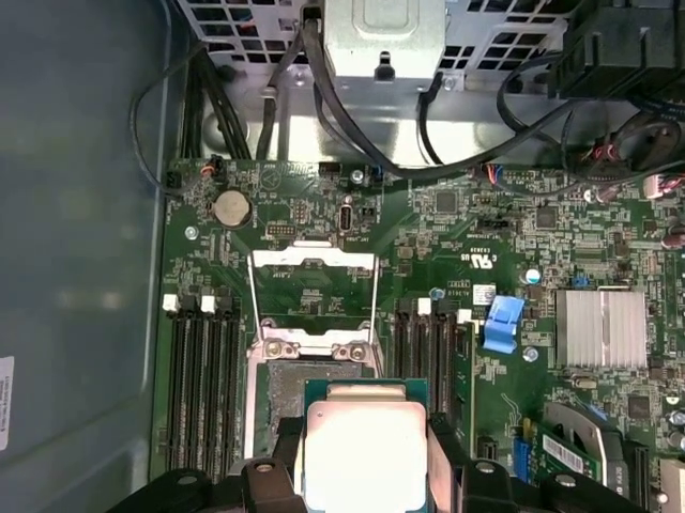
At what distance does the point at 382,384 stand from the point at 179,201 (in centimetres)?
16.3

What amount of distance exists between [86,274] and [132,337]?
54 mm

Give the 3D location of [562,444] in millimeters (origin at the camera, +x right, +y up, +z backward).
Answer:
(100, -83, -190)

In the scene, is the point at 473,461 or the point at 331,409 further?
the point at 331,409

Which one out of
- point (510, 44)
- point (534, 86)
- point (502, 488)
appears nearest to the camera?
point (502, 488)

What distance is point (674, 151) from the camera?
240 millimetres

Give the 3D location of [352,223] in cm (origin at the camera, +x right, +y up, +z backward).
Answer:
(0.7, 2.1, -24.2)

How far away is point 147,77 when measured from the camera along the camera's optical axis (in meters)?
0.222

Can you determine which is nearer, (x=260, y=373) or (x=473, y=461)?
(x=473, y=461)

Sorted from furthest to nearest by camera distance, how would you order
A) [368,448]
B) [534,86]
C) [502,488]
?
1. [534,86]
2. [368,448]
3. [502,488]

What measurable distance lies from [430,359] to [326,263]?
78 millimetres

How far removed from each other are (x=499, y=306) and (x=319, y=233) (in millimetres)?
108

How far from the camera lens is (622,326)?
227 mm

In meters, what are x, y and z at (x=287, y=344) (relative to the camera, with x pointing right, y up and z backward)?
(-0.029, -0.046, -0.234)

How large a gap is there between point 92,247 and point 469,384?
0.199 m

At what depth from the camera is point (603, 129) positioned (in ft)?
0.814

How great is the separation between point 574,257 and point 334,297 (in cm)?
13.9

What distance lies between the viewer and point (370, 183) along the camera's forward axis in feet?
0.807

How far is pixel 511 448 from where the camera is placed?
0.233 metres

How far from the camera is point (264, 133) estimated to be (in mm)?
263

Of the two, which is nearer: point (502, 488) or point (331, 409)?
point (502, 488)

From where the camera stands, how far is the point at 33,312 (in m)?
0.143

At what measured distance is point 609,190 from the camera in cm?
24.0
